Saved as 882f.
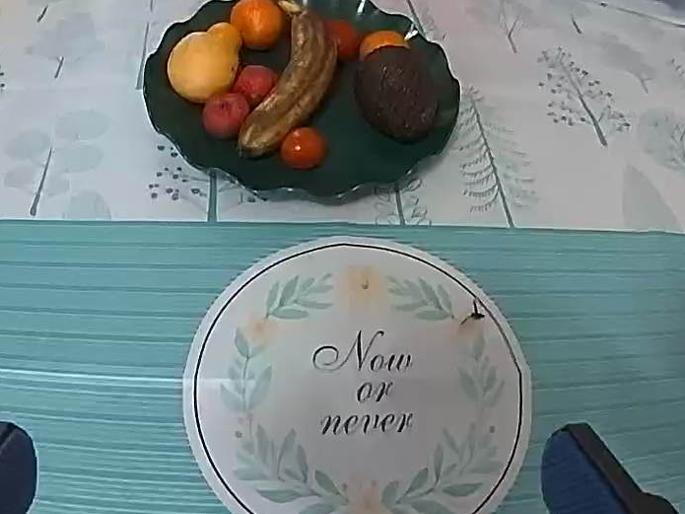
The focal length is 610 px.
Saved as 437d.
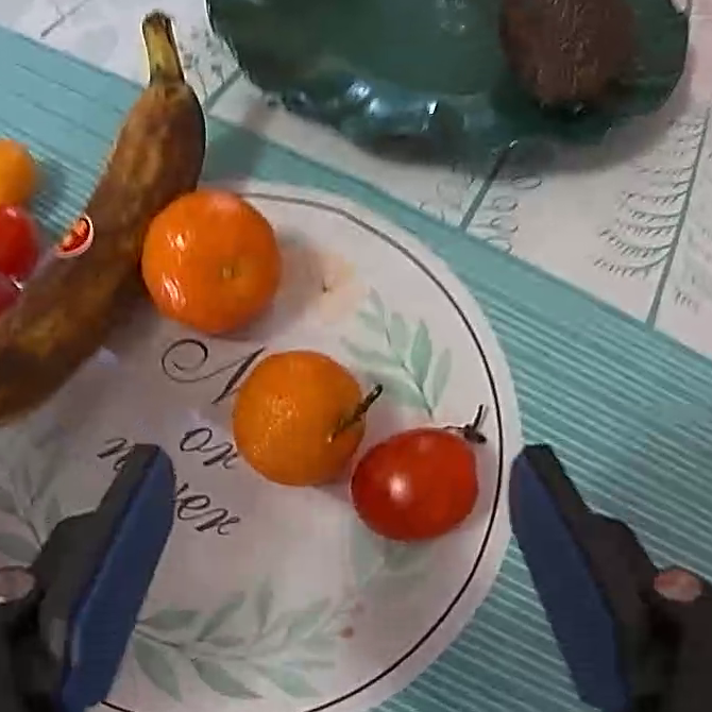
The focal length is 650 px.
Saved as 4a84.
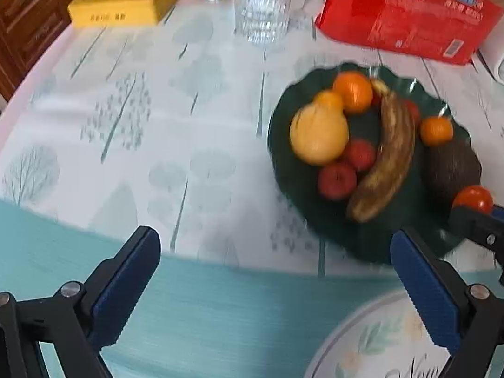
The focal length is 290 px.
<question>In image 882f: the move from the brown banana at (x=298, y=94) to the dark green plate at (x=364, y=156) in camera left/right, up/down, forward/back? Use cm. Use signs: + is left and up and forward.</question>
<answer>[-4.8, -4.3, 1.1]</answer>
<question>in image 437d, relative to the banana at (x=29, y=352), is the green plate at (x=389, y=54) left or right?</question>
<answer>right</answer>
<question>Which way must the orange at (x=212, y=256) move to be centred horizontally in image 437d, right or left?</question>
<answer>right</answer>
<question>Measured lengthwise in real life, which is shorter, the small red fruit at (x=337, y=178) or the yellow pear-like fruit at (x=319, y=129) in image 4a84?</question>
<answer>small red fruit</answer>
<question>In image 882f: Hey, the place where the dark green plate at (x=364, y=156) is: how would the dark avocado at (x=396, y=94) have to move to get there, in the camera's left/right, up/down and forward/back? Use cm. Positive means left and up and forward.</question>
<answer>[2.1, -4.1, 2.4]</answer>
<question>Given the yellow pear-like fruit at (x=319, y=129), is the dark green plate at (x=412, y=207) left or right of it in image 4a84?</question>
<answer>right</answer>
